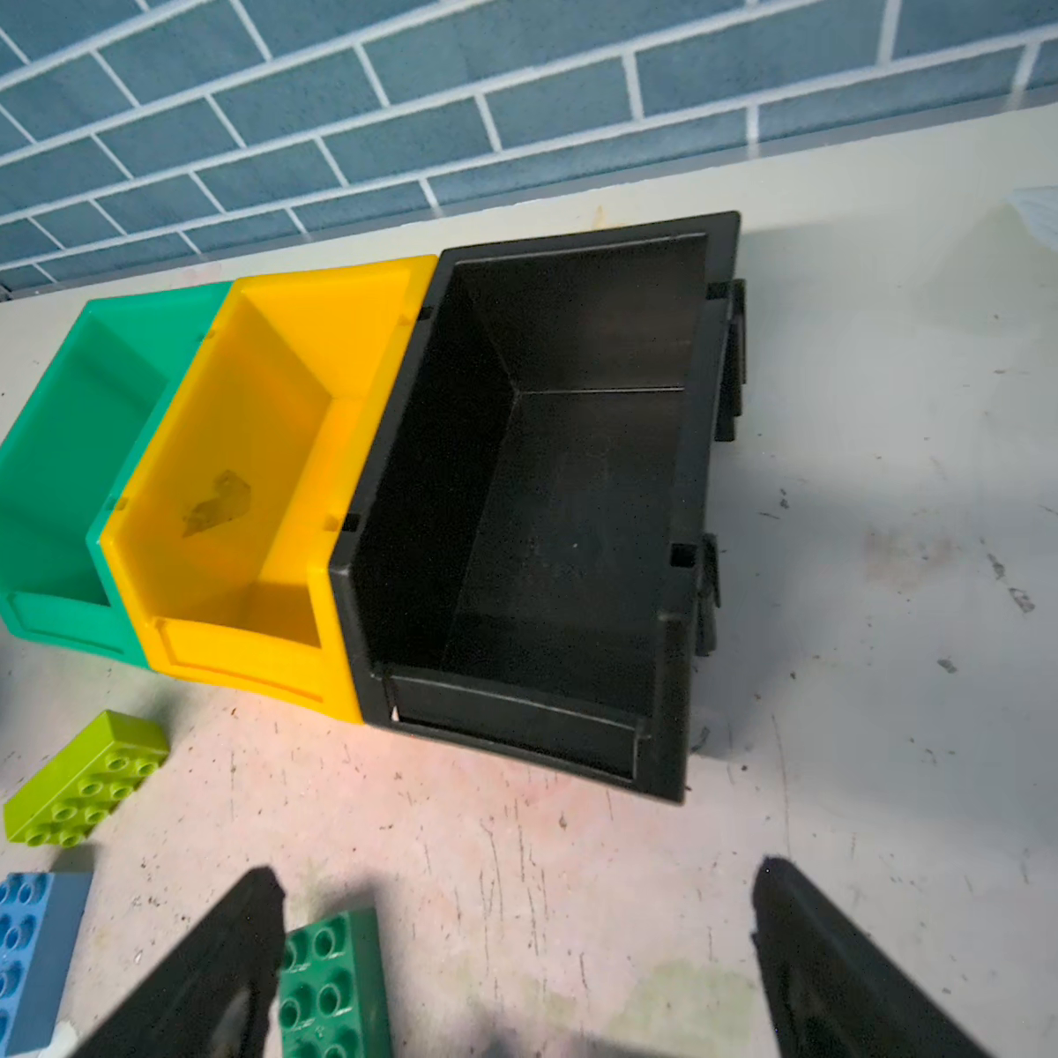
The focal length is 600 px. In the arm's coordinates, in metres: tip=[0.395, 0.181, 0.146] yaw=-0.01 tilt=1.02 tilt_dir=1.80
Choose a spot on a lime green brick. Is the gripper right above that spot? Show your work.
Lime green brick: pixel (120, 747)
Spot straight below the gripper: (642, 901)
Offset right in the image ≈ -0.231 m
Offset up in the image ≈ 0.061 m
Image right, in the arm's axes = (cos(yaw), sin(yaw)) = (cos(-0.01), sin(-0.01)) = (1.000, -0.010)
Image up, in the arm's axes = (-sin(yaw), cos(yaw)) = (0.010, 1.000)
Move = offset right × image right + offset up × image up = -0.231 × (1.000, -0.010) + 0.061 × (0.010, 1.000) = (-0.230, 0.063) m
Target = tip + move = (0.395, 0.181) + (-0.230, 0.063) = (0.165, 0.244) m
Distance to move = √((-0.230)² + 0.063²) = 0.238 m
Lined up (within 0.02 m)? 0.238 ≥ 0.02, so no
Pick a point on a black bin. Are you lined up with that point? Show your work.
Black bin: pixel (525, 548)
Spot straight below the gripper: (642, 901)
Offset right in the image ≈ -0.036 m
Offset up in the image ≈ 0.132 m
Image right, in the arm's axes = (cos(yaw), sin(yaw)) = (cos(-0.01), sin(-0.01)) = (1.000, -0.010)
Image up, in the arm's axes = (-sin(yaw), cos(yaw)) = (0.010, 1.000)
Move = offset right × image right + offset up × image up = -0.036 × (1.000, -0.010) + 0.132 × (0.010, 1.000) = (-0.035, 0.132) m
Target = tip + move = (0.395, 0.181) + (-0.035, 0.132) = (0.360, 0.313) m
Distance to move = √((-0.035)² + 0.132²) = 0.137 m
Lined up (within 0.02 m)? 0.137 ≥ 0.02, so no
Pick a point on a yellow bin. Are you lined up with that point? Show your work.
Yellow bin: pixel (232, 509)
Spot straight below the gripper: (642, 901)
Offset right in the image ≈ -0.181 m
Offset up in the image ≈ 0.164 m
Image right, in the arm's axes = (cos(yaw), sin(yaw)) = (cos(-0.01), sin(-0.01)) = (1.000, -0.010)
Image up, in the arm's axes = (-sin(yaw), cos(yaw)) = (0.010, 1.000)
Move = offset right × image right + offset up × image up = -0.181 × (1.000, -0.010) + 0.164 × (0.010, 1.000) = (-0.179, 0.166) m
Target = tip + move = (0.395, 0.181) + (-0.179, 0.166) = (0.216, 0.347) m
Distance to move = √((-0.179)² + 0.166²) = 0.244 m
Lined up (within 0.02 m)? 0.244 ≥ 0.02, so no
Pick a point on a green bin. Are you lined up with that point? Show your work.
Green bin: pixel (32, 519)
Spot straight below the gripper: (642, 901)
Offset right in the image ≈ -0.307 m
Offset up in the image ≈ 0.176 m
Image right, in the arm's axes = (cos(yaw), sin(yaw)) = (cos(-0.01), sin(-0.01)) = (1.000, -0.010)
Image up, in the arm's axes = (-sin(yaw), cos(yaw)) = (0.010, 1.000)
Move = offset right × image right + offset up × image up = -0.307 × (1.000, -0.010) + 0.176 × (0.010, 1.000) = (-0.305, 0.179) m
Target = tip + move = (0.395, 0.181) + (-0.305, 0.179) = (0.090, 0.360) m
Distance to move = √((-0.305)² + 0.179²) = 0.354 m
Lined up (within 0.02 m)? 0.354 ≥ 0.02, so no
